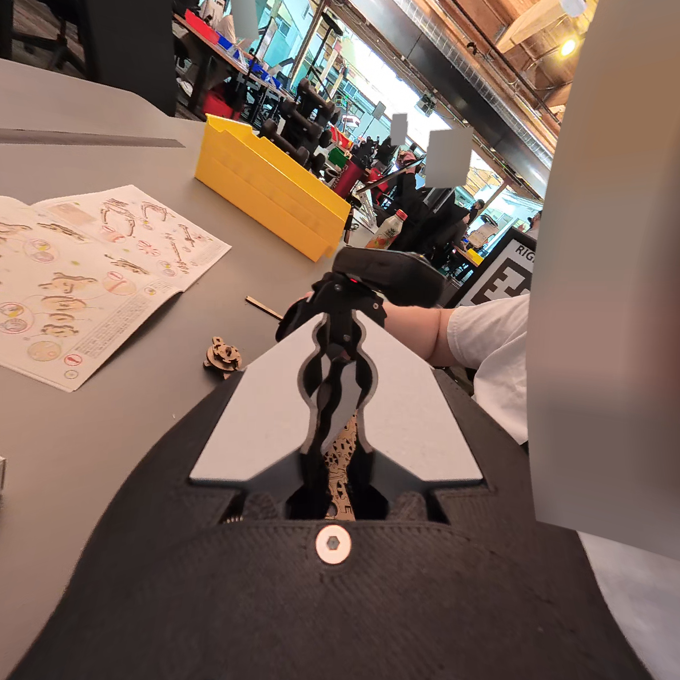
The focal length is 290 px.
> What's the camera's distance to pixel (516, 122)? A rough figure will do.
Roughly 488 cm.
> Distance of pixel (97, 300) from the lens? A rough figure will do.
Roughly 23 cm.
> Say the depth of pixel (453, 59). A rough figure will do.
Roughly 458 cm.
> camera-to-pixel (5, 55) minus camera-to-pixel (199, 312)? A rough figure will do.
Roughly 132 cm.
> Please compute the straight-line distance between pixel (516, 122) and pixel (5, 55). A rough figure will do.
Roughly 616 cm.
